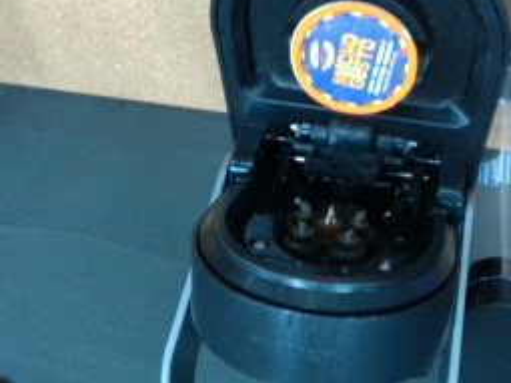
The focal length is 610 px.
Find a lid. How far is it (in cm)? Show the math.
Location: (383, 31)
Endpoints: (213, 7), (504, 75)
Size in the image = sqrt((504 - 213)**2 + (75 - 7)**2) = 299 px
Physical size ~ 11.7 cm
Distance = focal length * physical size / size in the image = 610 * 11.7 / 299 = 23.9 cm
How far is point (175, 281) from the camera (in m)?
0.557
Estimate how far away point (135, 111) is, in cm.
69.6
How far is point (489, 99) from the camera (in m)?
0.252
